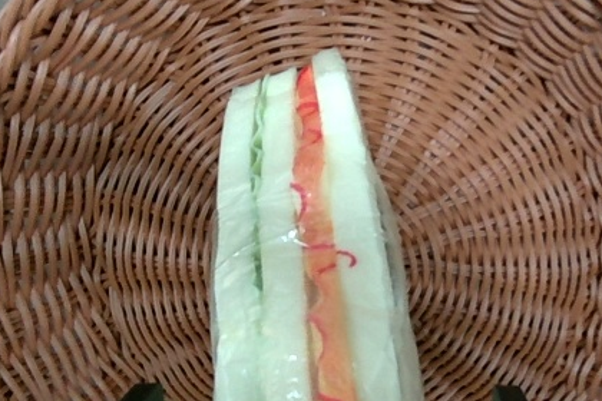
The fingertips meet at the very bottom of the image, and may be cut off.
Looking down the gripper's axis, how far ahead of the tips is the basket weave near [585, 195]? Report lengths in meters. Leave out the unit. 0.077
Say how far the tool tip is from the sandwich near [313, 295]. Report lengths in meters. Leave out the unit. 0.036
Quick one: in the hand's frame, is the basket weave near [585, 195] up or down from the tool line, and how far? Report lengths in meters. 0.049 up
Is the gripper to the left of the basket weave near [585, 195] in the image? yep
